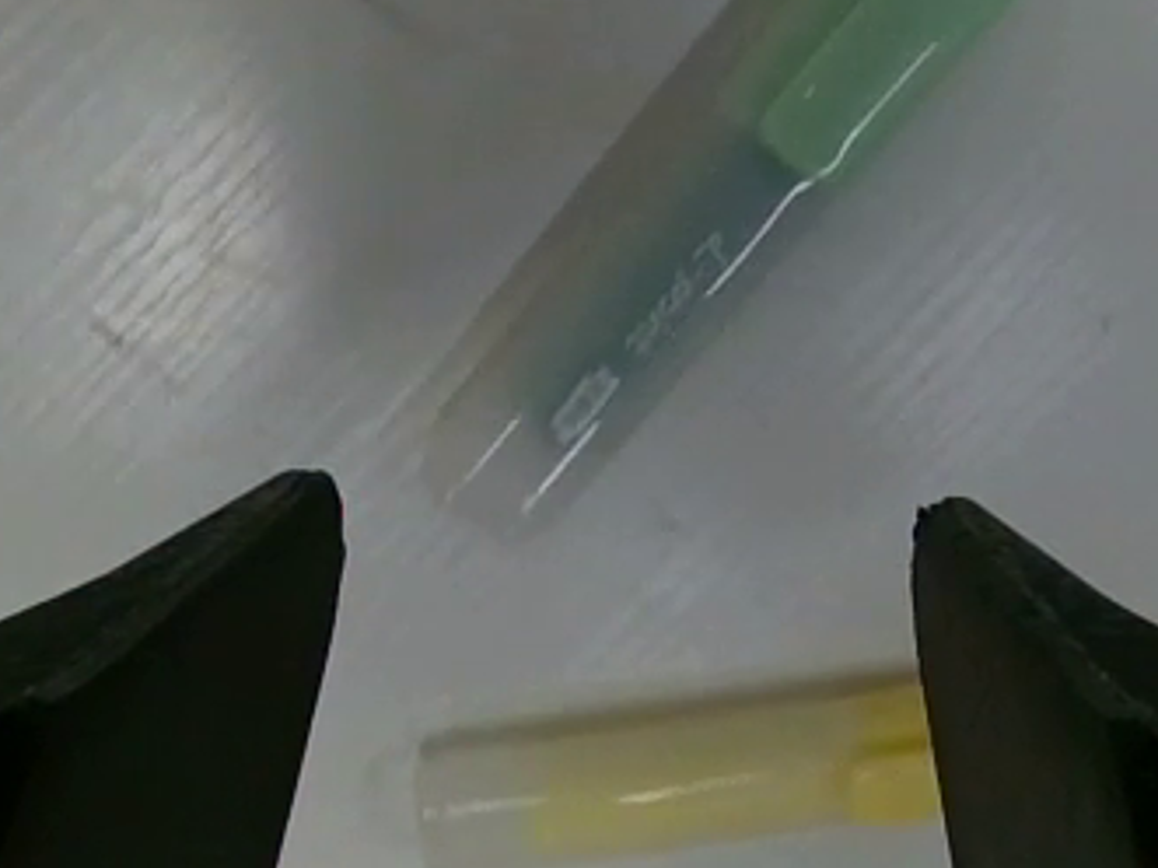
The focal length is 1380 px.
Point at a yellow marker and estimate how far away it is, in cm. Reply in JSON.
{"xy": [732, 768], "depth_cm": 23.9}
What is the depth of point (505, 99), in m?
0.197
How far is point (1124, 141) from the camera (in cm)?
21.2
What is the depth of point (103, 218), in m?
0.196
